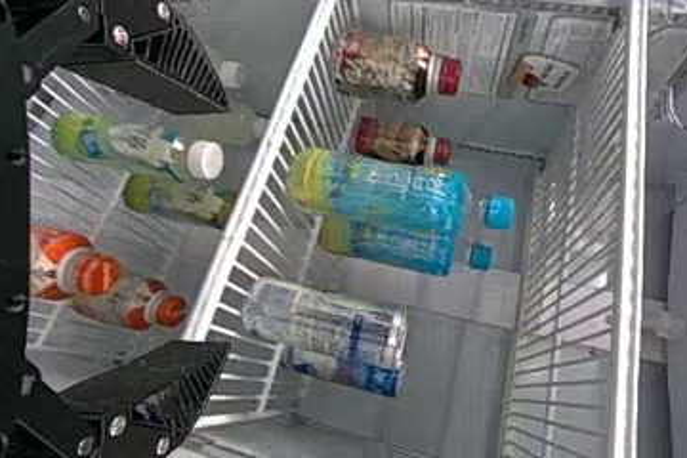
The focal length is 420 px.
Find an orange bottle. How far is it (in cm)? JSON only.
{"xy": [71, 270], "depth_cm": 37.5}
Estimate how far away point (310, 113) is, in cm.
41.1
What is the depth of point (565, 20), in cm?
42.9
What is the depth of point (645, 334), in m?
0.559
